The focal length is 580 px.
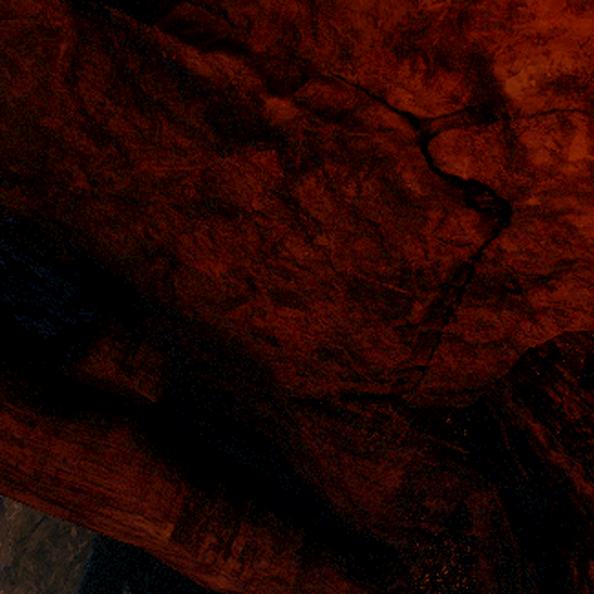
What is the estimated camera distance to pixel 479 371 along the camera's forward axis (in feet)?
6.88

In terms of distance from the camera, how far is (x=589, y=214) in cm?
151

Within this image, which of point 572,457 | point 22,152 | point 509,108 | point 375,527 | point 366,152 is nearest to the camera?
point 509,108

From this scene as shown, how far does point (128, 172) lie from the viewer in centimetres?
163

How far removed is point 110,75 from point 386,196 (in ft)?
2.48

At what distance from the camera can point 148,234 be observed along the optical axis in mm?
1882

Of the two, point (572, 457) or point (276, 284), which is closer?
point (276, 284)

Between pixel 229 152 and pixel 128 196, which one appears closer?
pixel 229 152

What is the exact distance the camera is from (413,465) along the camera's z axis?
8.23 ft

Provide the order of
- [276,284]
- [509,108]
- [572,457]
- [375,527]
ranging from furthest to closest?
1. [375,527]
2. [572,457]
3. [276,284]
4. [509,108]

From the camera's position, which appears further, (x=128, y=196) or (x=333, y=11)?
(x=128, y=196)

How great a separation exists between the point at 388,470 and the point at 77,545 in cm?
460

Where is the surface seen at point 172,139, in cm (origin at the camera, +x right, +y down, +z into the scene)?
(-33, -40, 152)

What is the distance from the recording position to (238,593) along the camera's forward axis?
199 cm

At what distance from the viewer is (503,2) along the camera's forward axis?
1196 millimetres

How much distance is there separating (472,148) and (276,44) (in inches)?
20.0

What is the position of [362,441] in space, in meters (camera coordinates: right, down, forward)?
(0.26, 0.61, 2.43)

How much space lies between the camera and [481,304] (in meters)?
1.82

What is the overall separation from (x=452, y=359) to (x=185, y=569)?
114cm

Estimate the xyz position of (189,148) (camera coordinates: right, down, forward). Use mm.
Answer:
(-291, -384, 1544)

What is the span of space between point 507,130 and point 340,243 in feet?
1.74

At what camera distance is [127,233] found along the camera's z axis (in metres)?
1.90

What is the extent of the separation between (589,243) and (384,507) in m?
1.51
